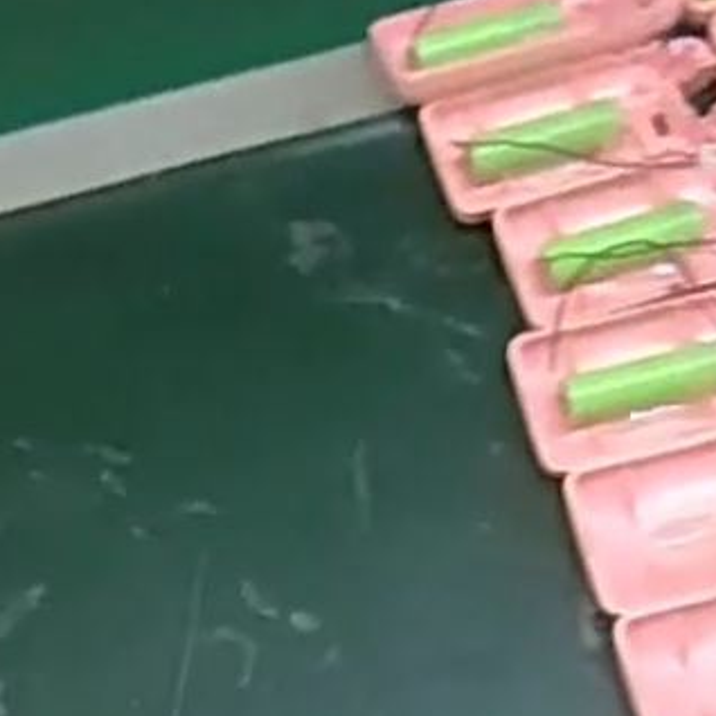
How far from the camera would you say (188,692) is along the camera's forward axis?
1.377 feet

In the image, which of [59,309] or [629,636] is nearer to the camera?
[629,636]

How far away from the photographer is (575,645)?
1.375 feet

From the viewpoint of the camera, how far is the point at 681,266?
46.4cm

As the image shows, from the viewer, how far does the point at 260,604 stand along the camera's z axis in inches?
17.04

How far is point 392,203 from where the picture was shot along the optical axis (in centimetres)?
49.3

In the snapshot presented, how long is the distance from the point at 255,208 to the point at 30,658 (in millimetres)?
160

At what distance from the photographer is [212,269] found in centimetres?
48.4

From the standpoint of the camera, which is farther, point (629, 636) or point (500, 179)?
point (500, 179)

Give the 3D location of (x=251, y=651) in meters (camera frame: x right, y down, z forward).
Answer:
(-0.030, 0.082, 0.425)

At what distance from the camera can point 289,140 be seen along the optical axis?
0.50 m

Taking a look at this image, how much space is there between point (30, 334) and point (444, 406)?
0.423 feet

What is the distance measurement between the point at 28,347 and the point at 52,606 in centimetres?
8.5

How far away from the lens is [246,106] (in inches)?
20.07

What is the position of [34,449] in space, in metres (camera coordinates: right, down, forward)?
(-0.096, 0.027, 0.457)

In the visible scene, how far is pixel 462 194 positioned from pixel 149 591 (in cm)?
15.6

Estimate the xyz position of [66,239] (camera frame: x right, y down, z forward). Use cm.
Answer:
(-9.2, -3.7, 49.1)

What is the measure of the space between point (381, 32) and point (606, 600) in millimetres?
208

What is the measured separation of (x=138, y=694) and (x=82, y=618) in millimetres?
29

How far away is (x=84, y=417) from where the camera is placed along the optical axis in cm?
46.2

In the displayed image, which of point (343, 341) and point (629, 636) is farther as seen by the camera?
point (343, 341)
